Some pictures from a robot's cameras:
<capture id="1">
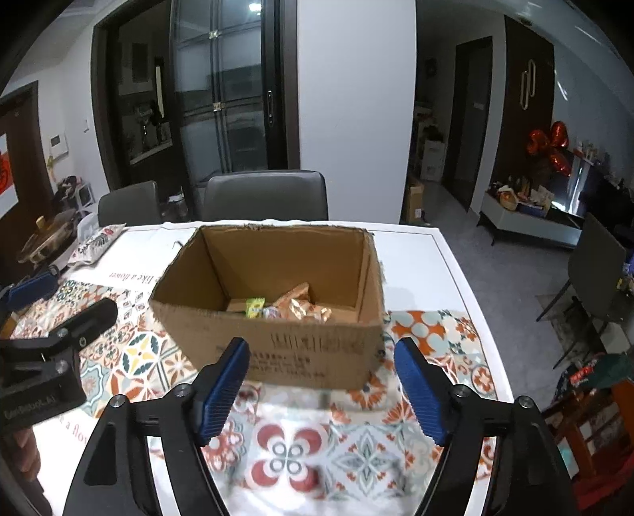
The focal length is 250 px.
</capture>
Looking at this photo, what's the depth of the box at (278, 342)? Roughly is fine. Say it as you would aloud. two hundred ten millimetres
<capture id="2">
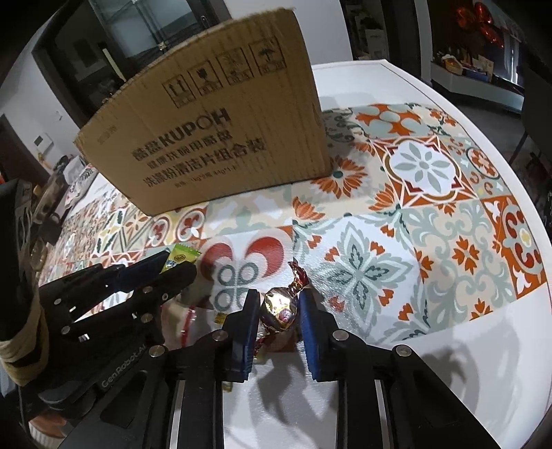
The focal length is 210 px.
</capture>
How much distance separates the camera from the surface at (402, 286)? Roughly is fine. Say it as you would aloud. one hundred twenty-three millimetres
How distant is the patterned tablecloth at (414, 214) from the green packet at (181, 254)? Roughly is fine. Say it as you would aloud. one hundred ninety millimetres
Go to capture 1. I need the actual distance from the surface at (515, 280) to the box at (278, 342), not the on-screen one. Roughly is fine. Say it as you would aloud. two thousand millimetres
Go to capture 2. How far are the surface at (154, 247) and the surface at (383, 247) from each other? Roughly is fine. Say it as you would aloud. two hundred thirty-one millimetres
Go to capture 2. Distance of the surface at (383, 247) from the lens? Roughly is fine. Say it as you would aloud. one hundred forty-one millimetres
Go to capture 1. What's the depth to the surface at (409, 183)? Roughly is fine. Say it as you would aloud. one thousand three hundred seventy-six millimetres
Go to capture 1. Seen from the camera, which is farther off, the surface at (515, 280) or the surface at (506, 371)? the surface at (515, 280)
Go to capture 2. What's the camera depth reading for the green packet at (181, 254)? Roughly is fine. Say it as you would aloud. one hundred fifty-nine millimetres
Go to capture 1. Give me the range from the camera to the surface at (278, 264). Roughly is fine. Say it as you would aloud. three hundred forty-one millimetres
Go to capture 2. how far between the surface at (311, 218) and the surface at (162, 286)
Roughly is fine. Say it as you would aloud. one hundred twenty-three millimetres
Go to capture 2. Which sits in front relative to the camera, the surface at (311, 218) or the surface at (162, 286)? the surface at (162, 286)
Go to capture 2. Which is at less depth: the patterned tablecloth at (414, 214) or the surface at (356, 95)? the patterned tablecloth at (414, 214)
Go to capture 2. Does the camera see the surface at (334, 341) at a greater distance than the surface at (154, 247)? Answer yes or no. no
